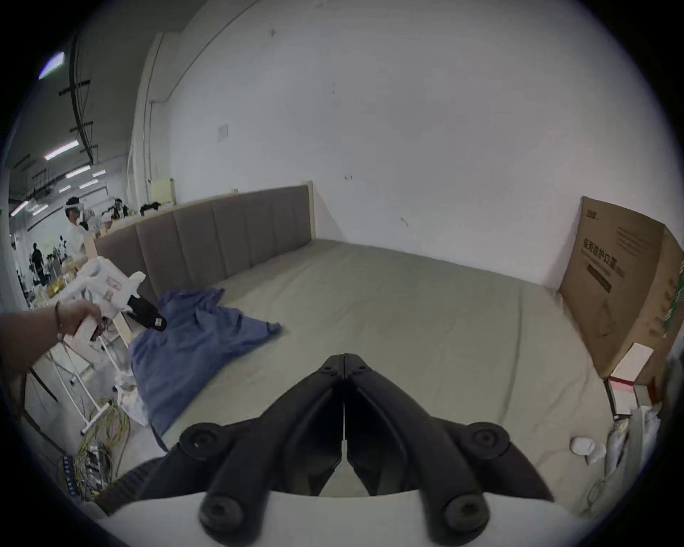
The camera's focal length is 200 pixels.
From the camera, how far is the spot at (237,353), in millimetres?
439 mm

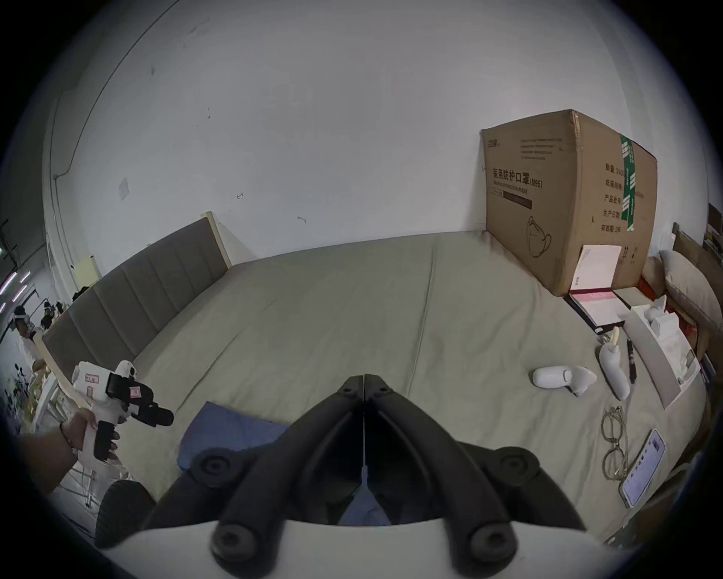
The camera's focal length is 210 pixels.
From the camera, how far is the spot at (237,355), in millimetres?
477 mm

